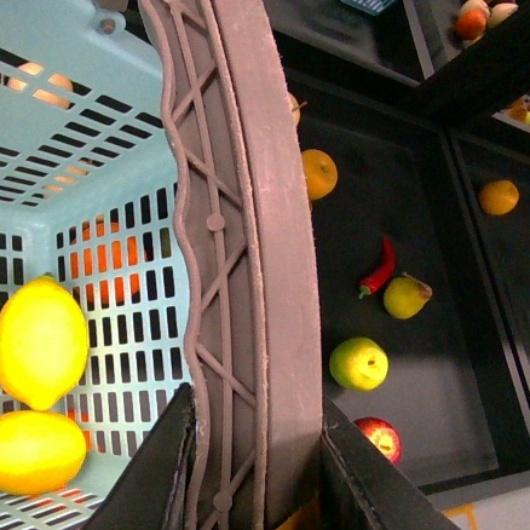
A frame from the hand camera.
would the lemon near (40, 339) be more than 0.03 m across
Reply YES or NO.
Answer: YES
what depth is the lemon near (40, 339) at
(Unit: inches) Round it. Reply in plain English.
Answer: The lemon near (40, 339) has a depth from the camera of 12 in.
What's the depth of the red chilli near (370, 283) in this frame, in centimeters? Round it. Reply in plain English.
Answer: The red chilli near (370, 283) is at a depth of 82 cm.
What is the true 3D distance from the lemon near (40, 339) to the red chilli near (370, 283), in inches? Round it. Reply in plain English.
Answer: The lemon near (40, 339) and the red chilli near (370, 283) are 25 in apart.
